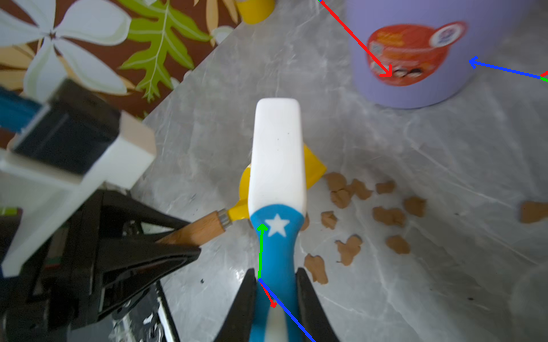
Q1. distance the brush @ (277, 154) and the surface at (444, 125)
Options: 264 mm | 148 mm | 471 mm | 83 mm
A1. 264 mm

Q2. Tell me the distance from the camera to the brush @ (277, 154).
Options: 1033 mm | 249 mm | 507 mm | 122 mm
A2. 122 mm

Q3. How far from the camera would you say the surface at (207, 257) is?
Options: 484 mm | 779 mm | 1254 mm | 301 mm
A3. 301 mm

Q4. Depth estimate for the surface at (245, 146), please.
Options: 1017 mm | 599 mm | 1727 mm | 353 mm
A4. 353 mm

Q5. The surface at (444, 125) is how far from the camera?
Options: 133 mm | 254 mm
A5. 254 mm

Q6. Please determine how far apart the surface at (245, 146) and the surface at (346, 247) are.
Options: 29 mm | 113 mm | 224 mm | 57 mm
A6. 224 mm

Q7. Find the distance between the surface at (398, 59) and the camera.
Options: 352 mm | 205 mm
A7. 205 mm

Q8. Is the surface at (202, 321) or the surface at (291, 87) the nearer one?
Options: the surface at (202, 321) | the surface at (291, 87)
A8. the surface at (202, 321)

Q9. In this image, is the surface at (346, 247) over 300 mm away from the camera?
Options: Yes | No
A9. No

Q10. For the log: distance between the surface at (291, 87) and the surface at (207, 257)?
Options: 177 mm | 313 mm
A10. 313 mm

